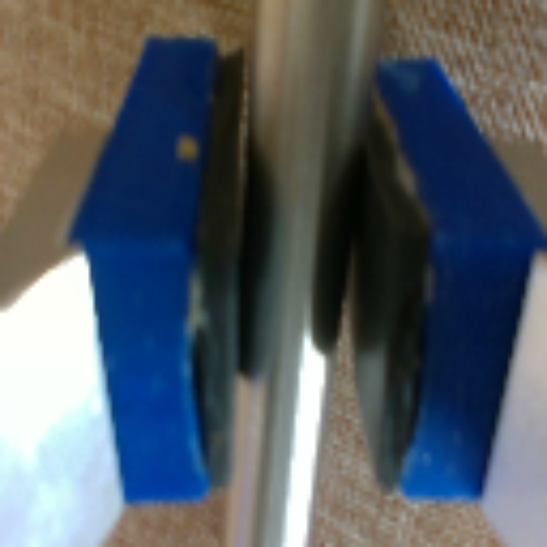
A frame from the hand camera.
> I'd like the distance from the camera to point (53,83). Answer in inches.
It's about 15.9 inches away.
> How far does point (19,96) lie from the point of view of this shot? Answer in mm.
414 millimeters, roughly.
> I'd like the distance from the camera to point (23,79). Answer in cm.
40.9 centimeters, roughly.
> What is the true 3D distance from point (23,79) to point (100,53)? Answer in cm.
Just about 7.9 centimeters.
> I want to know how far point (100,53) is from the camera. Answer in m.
Maybe 0.374 meters.
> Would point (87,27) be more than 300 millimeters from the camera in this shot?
Yes.
